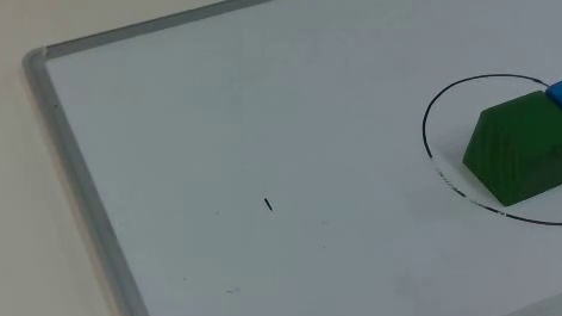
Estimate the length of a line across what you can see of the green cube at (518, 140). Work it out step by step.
True span: about 7.4 cm
Edge pixels: (487, 109), (560, 183)
Span in the image = sqrt((560 - 487)^2 + (183 - 109)^2) = 104 px
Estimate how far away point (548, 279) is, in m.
0.460
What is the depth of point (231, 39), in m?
0.627
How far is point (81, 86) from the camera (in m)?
0.592
